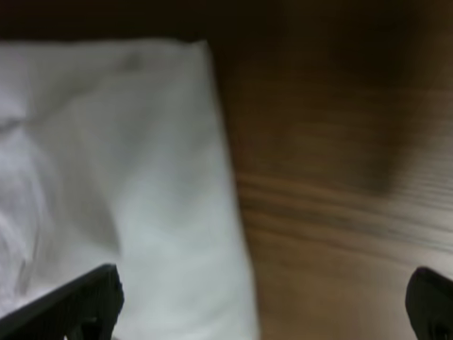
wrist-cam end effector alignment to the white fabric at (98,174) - 0.088 m to the left, 0.002 m up.
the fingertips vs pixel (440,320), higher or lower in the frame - Higher.
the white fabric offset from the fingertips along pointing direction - 0.073 m.
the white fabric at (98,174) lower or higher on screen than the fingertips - Higher.
